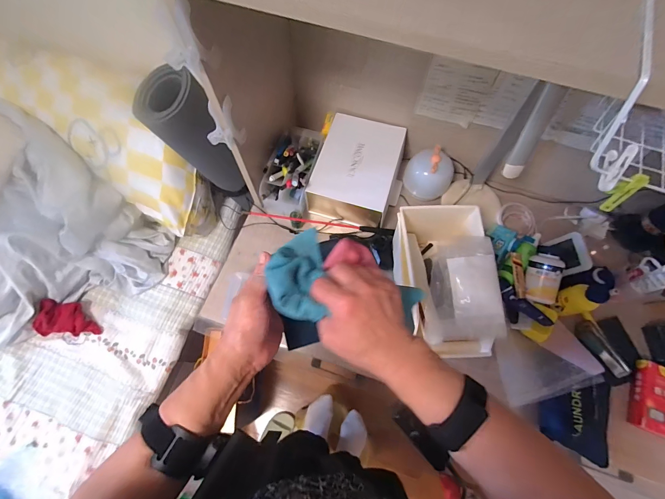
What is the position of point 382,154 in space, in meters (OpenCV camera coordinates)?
(0.117, -0.224, 0.737)

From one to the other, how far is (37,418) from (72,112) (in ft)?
2.89

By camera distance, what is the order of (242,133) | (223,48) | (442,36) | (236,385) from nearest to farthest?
(236,385)
(223,48)
(242,133)
(442,36)

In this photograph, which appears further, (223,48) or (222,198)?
(222,198)

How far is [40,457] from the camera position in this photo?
0.86m

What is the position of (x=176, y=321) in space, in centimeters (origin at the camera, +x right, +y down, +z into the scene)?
(-49.7, 23.1, 99.7)

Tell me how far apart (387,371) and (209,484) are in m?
0.20

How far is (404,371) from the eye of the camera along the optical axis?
0.29m

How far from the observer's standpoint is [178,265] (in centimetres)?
105.4

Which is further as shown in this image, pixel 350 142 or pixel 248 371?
pixel 350 142

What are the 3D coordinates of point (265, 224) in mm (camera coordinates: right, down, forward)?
(-169, -63, 787)

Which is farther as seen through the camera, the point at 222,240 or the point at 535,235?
the point at 222,240

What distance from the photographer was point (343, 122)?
771 mm

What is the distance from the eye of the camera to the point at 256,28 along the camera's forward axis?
1.743 feet

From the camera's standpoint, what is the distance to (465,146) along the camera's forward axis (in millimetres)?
764

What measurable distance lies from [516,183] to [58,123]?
125.7cm

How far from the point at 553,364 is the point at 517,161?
415 mm

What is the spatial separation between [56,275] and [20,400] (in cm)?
37.4

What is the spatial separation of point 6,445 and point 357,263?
4.004 feet

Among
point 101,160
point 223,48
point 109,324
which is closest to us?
point 223,48

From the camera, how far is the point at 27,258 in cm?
88.6

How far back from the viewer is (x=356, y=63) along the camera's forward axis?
2.165ft

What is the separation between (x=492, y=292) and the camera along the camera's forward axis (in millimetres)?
536
